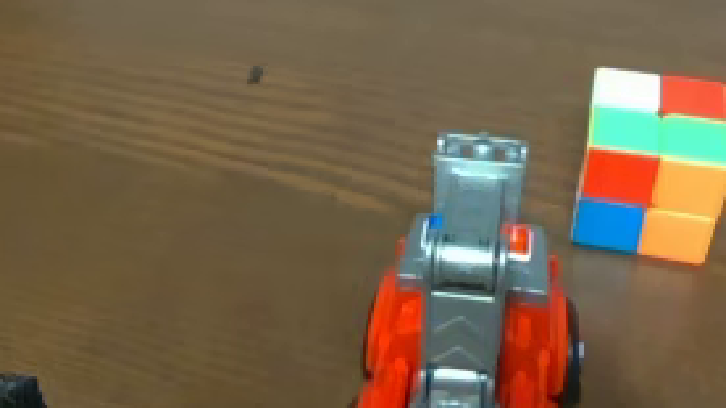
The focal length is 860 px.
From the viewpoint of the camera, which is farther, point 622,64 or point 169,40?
point 169,40

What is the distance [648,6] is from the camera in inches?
17.49

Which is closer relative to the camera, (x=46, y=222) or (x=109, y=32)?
(x=46, y=222)

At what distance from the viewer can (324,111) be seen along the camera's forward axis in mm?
390

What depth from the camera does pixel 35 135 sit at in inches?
15.31

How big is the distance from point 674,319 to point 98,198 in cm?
22.7

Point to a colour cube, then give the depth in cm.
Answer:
(653,167), 28.5 cm

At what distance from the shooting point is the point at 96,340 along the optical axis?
0.304 meters

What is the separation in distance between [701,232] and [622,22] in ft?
0.565

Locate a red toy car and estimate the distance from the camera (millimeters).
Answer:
(464,382), 216 millimeters

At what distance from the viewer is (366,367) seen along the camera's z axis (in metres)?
0.272

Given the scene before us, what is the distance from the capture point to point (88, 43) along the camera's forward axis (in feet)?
1.447

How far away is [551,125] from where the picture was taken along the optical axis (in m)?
0.375

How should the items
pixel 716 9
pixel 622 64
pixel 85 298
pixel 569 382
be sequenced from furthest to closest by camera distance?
pixel 716 9, pixel 622 64, pixel 85 298, pixel 569 382

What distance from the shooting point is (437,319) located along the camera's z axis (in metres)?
0.213

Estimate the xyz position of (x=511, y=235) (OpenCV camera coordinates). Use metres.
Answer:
(0.041, 0.008, 0.231)

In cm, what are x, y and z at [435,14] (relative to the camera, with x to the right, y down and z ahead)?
(3.9, -10.1, 44.6)

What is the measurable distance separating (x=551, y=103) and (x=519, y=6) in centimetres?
8.8

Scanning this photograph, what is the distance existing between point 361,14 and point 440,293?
0.268 metres
